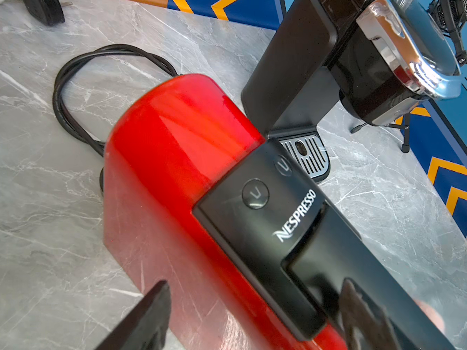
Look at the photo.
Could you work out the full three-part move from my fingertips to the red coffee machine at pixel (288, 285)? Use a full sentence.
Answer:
Relative to the gripper's fingertips, the red coffee machine is positioned 1.3cm right, 0.4cm up and 0.1cm back.
